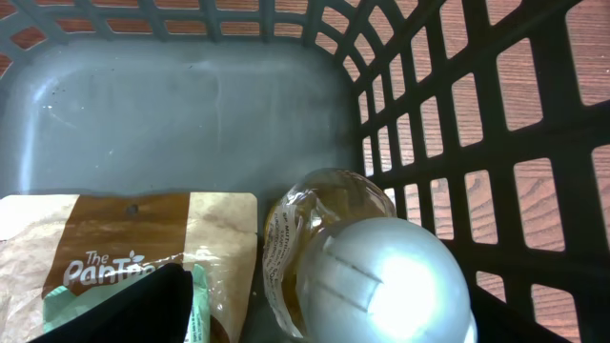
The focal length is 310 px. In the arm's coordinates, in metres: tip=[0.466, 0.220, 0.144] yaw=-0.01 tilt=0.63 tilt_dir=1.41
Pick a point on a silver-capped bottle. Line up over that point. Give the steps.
Silver-capped bottle: pixel (362, 257)
Where the gripper would land: (303, 281)
Gap right in the picture ≈ 0.007 m
Gap up in the picture ≈ 0.011 m
Picture right, in the arm's axes = (cos(yaw), sin(yaw)) = (cos(-0.01), sin(-0.01)) = (1.000, -0.010)
Picture up, in the arm's axes = (-sin(yaw), cos(yaw)) = (0.010, 1.000)
Move = gap right * picture right + gap up * picture up = 0.007 * (1.000, -0.010) + 0.011 * (0.010, 1.000) = (0.007, 0.011) m
New position = tip + move = (0.466, 0.220) + (0.007, 0.011) = (0.473, 0.231) m
Length of the move = sqrt(0.007^2 + 0.011^2) = 0.013 m
Lined up before the move (within 0.02 m)? 0.013 < 0.02, so yes
